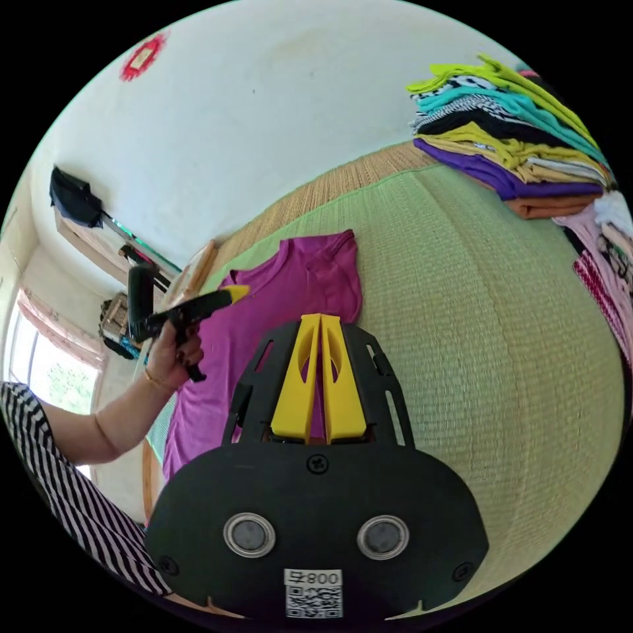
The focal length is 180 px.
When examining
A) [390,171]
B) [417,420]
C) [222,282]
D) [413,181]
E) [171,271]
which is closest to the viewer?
[417,420]

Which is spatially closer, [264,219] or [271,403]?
[271,403]

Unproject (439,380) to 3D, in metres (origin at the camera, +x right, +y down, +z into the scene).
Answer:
(0.122, 0.060, 0.157)

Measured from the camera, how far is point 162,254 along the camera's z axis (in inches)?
40.65

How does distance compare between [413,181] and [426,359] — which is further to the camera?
[413,181]

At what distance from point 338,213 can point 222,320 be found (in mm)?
418

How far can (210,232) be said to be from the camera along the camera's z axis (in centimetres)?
87.8

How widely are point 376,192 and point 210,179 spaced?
0.766 metres

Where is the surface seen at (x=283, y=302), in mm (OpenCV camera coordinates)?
(-70, -35, 359)

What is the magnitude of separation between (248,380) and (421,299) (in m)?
0.210

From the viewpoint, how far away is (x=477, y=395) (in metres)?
0.128

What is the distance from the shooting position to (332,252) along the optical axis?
340mm

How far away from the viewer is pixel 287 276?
0.394 m

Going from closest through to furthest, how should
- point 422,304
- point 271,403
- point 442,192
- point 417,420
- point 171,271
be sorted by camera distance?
point 271,403 → point 417,420 → point 422,304 → point 442,192 → point 171,271

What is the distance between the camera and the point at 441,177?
0.889 ft

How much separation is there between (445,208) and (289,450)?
37.2 centimetres

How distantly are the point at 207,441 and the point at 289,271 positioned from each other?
0.418 m

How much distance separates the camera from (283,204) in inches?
25.65

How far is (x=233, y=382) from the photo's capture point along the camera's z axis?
33.3 centimetres

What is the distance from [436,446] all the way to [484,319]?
13.9 centimetres

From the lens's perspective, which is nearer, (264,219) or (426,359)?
(426,359)

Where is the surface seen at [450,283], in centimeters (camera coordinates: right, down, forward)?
(16.1, -4.5, 18.9)

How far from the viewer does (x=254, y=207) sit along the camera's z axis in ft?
2.471
